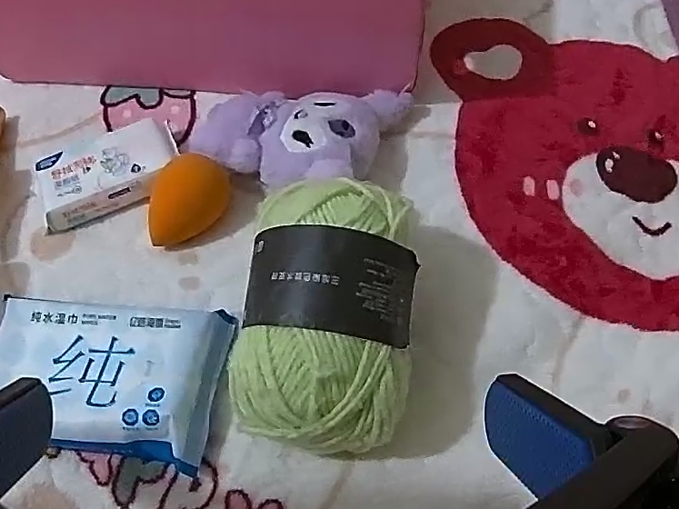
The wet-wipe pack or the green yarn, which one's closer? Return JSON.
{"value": "green yarn"}

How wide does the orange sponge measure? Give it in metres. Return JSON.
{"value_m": 0.042}

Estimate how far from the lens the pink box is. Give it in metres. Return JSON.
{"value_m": 0.338}

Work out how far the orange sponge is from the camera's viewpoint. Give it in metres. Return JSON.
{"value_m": 0.344}

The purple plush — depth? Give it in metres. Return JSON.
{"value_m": 0.343}

